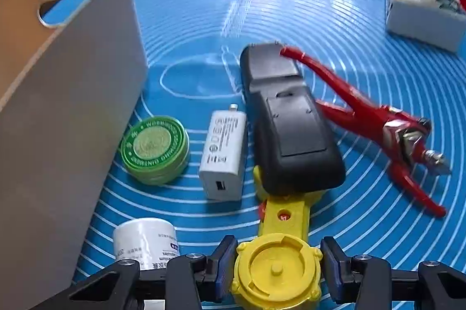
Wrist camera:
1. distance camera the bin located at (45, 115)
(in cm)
It's 12cm away.
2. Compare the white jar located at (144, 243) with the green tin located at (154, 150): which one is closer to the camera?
It looks like the white jar is nearer.
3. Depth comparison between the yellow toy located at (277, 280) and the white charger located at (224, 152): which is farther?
The white charger is farther.
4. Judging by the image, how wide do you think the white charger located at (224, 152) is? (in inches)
Approximately 1in.
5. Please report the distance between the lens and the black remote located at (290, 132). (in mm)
The depth is 181mm.
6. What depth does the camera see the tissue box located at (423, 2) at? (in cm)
Looks like 27cm.
